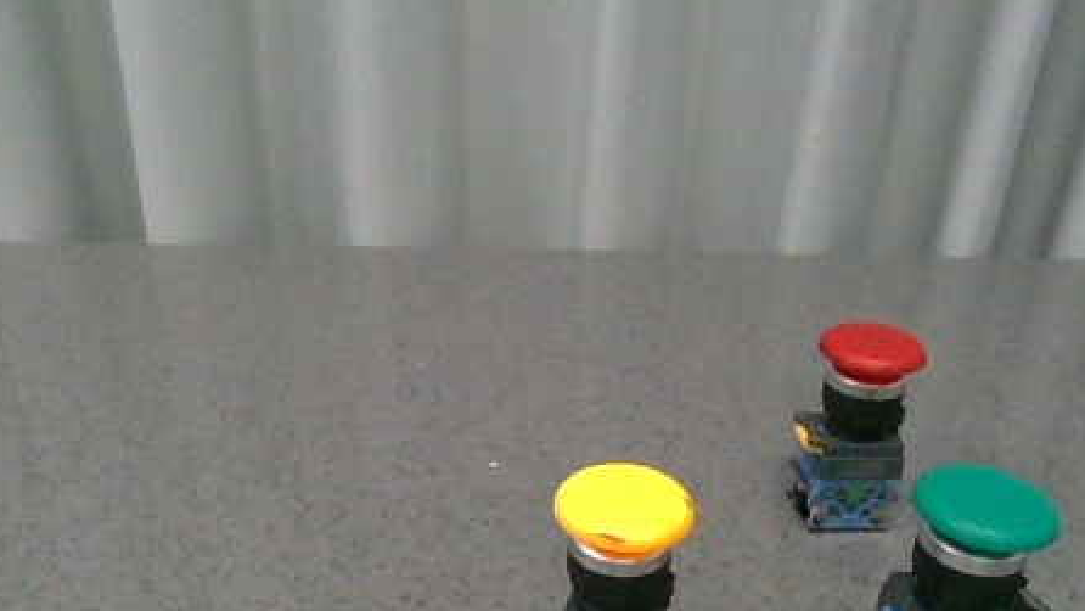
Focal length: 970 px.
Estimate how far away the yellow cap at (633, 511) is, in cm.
26.1
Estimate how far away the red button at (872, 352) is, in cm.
34.2
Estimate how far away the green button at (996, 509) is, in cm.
25.0
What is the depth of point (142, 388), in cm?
47.3
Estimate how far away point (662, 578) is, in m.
0.27
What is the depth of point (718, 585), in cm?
34.6
